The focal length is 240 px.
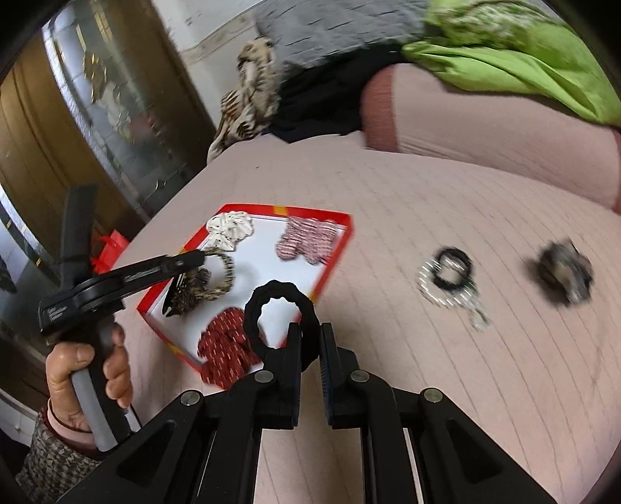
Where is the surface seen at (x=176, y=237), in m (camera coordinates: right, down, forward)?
(-0.296, -0.067, 0.485)

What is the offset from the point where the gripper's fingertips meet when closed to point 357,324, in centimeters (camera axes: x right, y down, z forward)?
(5.3, 2.5, 11.6)

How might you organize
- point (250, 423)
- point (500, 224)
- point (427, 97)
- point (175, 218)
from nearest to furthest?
1. point (250, 423)
2. point (500, 224)
3. point (427, 97)
4. point (175, 218)

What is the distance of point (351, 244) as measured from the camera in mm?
321

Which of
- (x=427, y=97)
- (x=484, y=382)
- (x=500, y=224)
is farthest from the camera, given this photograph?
(x=427, y=97)

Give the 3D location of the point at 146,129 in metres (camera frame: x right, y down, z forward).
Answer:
(-0.726, -0.628, 0.768)

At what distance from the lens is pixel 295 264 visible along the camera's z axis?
1.037 ft

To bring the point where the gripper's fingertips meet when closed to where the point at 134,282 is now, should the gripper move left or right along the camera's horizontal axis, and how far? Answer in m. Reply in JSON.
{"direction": "left", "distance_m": 0.124}

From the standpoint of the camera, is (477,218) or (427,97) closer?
(477,218)

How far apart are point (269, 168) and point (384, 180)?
289 millimetres

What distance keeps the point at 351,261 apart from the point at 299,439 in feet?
0.71

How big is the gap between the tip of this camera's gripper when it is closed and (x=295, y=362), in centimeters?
4.1

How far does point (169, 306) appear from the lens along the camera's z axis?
28.1cm

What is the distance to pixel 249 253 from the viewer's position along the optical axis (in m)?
0.36

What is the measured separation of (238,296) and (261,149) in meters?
0.52

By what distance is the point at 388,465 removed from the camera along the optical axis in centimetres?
4.1

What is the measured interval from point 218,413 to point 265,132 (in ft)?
2.78

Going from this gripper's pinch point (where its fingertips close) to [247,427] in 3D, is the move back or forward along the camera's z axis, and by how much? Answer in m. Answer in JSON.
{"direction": "back", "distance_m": 0.075}

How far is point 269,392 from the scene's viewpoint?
7.3 centimetres

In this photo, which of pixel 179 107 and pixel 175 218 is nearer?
pixel 175 218

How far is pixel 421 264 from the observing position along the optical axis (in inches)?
10.59

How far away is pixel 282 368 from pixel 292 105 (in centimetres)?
73.1

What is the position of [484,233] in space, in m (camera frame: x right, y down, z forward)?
(0.249, -0.046, 0.263)

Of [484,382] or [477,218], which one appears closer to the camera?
[484,382]

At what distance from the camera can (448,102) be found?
34.6cm

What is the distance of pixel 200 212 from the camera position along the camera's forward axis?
523 millimetres

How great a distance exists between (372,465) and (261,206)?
0.40 m
